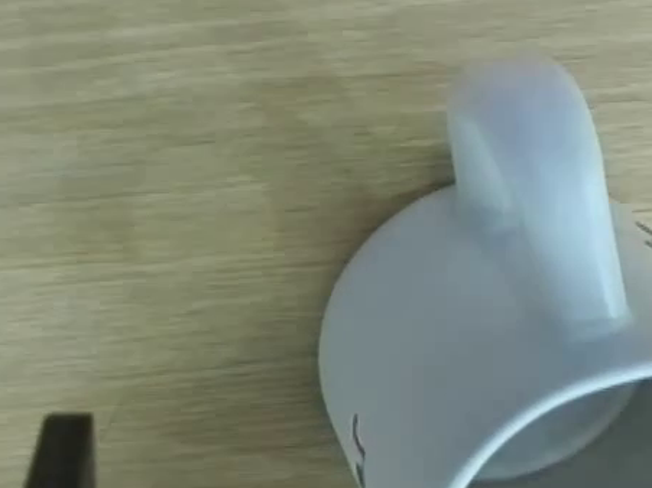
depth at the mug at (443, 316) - 9.1 in
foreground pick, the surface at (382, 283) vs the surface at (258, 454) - the surface at (382, 283)
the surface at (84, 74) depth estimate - 10.4 in
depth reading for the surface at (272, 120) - 10.9 in
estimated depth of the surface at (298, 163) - 11.1 in
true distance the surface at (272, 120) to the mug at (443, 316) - 3.0 in
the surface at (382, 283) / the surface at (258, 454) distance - 3.0 in
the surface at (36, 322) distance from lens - 11.2 in
